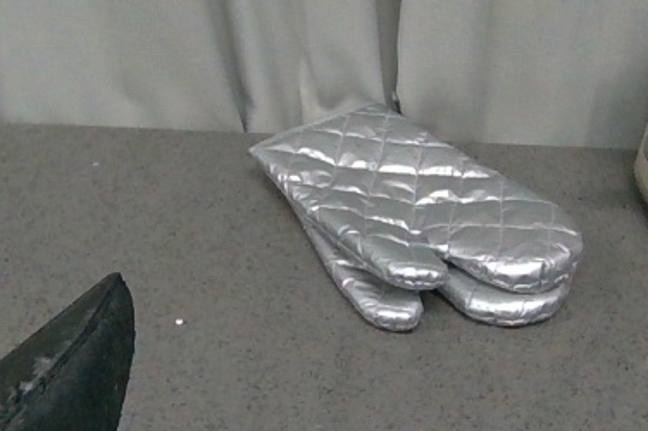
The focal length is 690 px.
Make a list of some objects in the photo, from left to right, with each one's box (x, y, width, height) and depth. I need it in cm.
silver quilted oven mitt: [252, 105, 329, 217], 54.6 cm
silver quilted oven mitt: [298, 217, 271, 114], 47.3 cm

